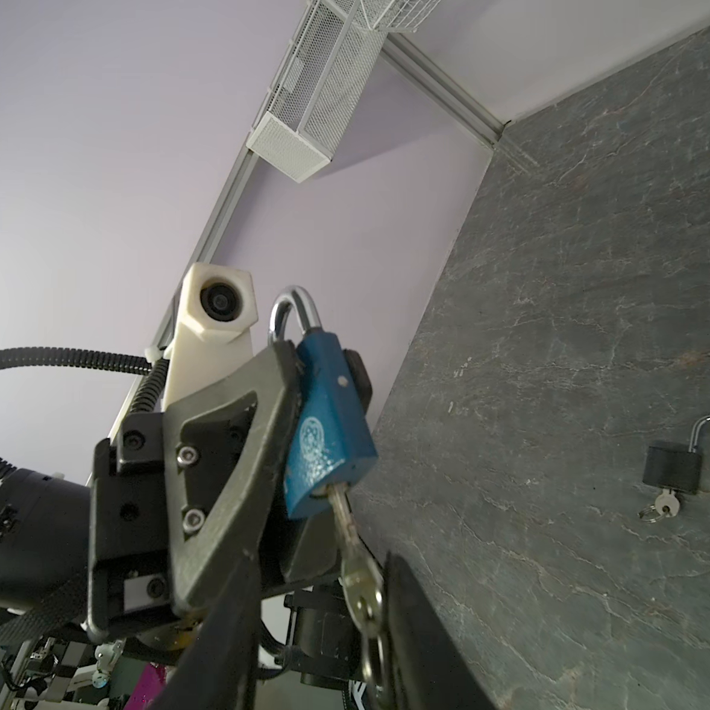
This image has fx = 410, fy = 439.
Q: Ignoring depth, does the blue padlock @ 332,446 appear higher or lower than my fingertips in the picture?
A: In the picture, the blue padlock @ 332,446 appears higher than the fingertips.
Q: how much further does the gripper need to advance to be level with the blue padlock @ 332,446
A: 16mm or so.
